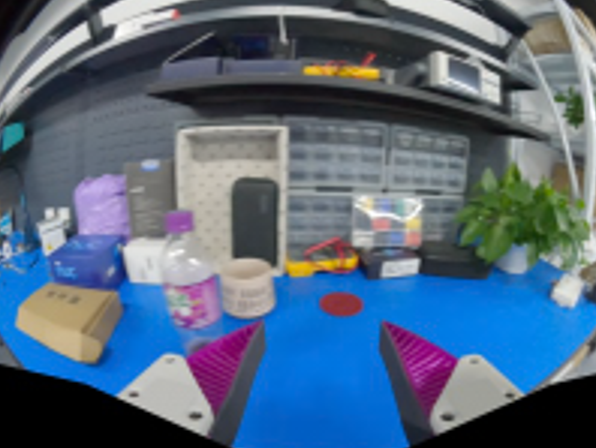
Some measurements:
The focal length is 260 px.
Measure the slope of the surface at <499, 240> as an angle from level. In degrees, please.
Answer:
65 deg
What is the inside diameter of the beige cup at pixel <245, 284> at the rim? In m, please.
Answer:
0.085 m
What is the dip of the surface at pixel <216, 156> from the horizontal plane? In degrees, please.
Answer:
90 deg
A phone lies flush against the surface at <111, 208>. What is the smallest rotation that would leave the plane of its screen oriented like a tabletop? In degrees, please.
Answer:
81 deg
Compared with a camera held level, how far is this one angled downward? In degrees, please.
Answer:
16 deg
